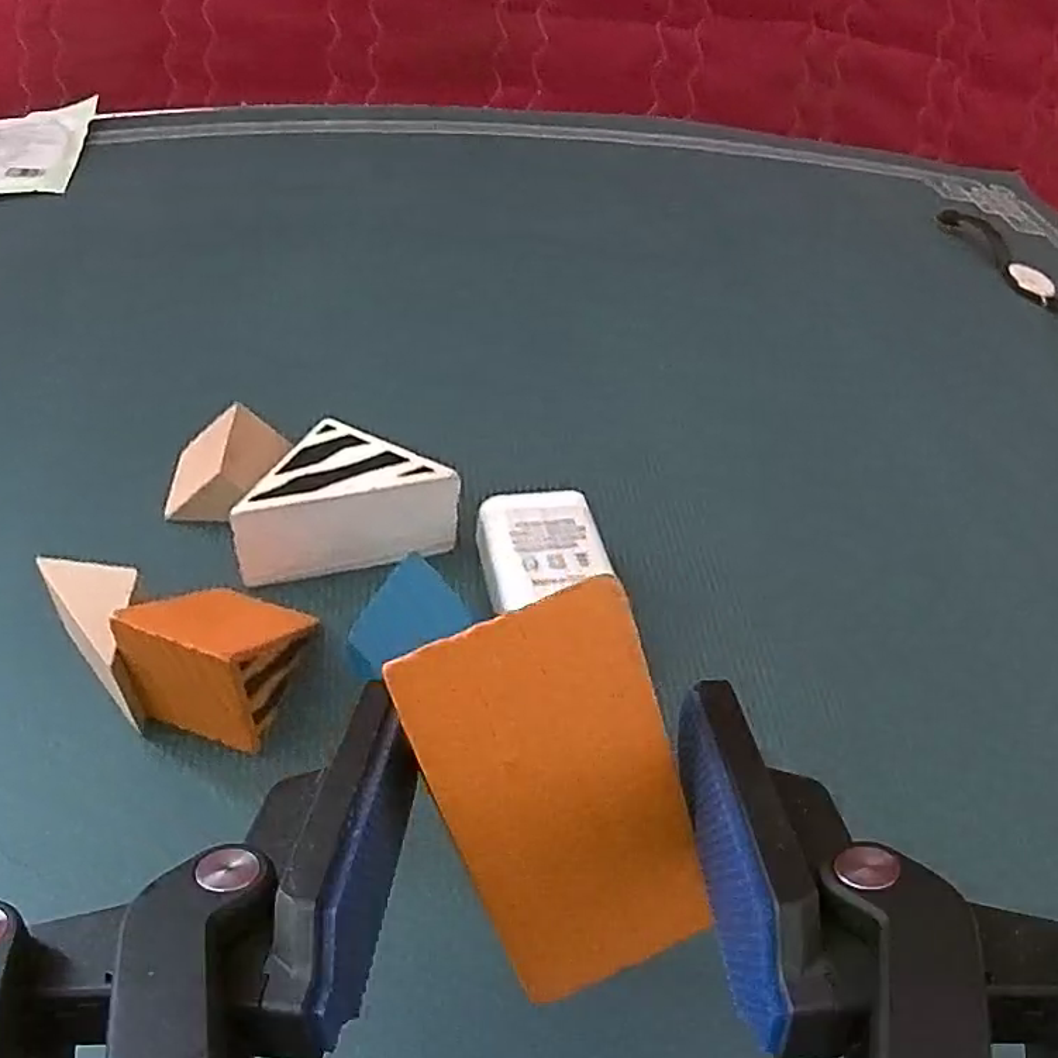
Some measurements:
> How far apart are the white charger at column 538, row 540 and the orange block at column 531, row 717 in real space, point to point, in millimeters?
About 117 millimetres.
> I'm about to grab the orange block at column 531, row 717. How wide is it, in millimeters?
About 29 millimetres.
